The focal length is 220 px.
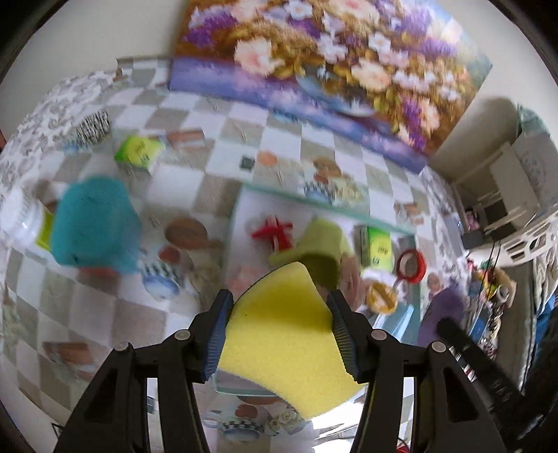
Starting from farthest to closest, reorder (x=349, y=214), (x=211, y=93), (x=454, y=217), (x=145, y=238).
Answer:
(x=454, y=217)
(x=211, y=93)
(x=349, y=214)
(x=145, y=238)

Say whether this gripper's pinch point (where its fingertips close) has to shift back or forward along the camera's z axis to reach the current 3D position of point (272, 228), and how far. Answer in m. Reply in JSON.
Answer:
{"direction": "forward", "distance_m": 0.114}

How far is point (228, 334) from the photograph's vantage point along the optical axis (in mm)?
100

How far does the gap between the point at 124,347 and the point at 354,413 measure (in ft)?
1.023

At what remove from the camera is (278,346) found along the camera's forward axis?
3.85 inches

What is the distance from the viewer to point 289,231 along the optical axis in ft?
0.836

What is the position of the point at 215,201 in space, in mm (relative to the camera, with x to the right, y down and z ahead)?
(-80, -48, 262)

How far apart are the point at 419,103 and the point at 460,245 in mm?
350

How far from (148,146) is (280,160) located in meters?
0.197

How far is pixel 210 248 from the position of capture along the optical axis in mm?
241

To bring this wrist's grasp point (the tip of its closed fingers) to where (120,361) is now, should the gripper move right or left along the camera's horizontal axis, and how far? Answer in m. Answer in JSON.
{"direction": "left", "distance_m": 0.058}

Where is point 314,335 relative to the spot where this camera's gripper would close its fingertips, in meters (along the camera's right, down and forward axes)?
(0.019, 0.014, -0.030)

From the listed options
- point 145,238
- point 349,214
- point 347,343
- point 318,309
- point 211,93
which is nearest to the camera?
point 347,343

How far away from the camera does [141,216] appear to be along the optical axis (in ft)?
0.740

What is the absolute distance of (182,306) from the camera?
210 mm

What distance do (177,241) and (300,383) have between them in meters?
0.201

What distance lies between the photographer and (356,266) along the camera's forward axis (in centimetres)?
21.6

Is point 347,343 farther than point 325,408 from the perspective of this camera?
No

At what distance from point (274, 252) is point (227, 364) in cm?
15.0

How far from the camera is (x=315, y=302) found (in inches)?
4.03

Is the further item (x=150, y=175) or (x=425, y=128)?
(x=425, y=128)

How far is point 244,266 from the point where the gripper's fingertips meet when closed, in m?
0.113

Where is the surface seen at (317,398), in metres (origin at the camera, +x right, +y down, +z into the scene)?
(0.024, 0.098, 0.104)

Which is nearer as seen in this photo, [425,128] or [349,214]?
[349,214]

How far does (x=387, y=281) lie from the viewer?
0.992ft

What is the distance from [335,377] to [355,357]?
2.03 inches

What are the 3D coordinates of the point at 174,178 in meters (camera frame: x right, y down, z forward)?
(-0.138, -0.081, 0.254)
